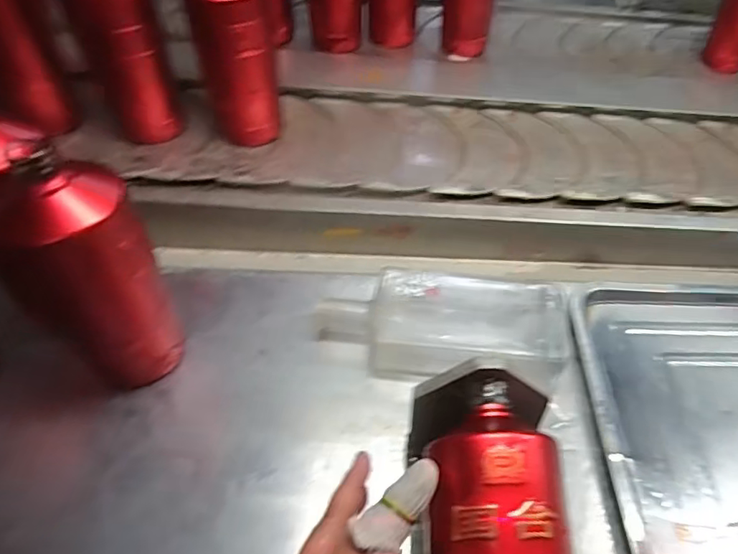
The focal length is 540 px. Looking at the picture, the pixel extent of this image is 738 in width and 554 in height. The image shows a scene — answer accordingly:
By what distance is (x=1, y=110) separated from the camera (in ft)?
2.330

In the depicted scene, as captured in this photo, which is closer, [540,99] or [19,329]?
[19,329]

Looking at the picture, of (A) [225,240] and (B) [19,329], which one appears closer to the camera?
(B) [19,329]

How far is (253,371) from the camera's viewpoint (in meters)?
0.494

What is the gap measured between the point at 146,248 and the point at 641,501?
0.423 metres

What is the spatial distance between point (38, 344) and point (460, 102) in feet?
1.798

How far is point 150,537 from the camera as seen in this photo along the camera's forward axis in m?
0.415

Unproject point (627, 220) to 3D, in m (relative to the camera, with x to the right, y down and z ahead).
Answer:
(0.307, -0.067, 0.596)

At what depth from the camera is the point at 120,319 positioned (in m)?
0.438

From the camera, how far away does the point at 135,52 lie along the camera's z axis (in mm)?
622

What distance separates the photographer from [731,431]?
448 mm

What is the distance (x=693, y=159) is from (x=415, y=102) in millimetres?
378

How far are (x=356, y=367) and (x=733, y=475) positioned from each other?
13.34 inches

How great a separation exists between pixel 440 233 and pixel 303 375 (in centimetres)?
21.0

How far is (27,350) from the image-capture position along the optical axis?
49.8 centimetres

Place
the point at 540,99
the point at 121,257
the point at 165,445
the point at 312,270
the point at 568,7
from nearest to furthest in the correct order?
the point at 121,257 < the point at 165,445 < the point at 312,270 < the point at 540,99 < the point at 568,7

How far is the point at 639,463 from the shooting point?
0.420 meters

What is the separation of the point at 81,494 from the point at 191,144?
39.8 cm

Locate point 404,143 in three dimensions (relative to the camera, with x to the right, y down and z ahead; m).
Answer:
(0.048, -0.170, 0.674)

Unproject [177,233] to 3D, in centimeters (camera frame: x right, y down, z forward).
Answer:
(-20.4, -4.9, 62.0)

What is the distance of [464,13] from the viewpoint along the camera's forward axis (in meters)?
0.753

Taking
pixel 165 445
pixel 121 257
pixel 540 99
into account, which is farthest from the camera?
pixel 540 99

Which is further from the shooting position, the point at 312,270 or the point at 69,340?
the point at 312,270
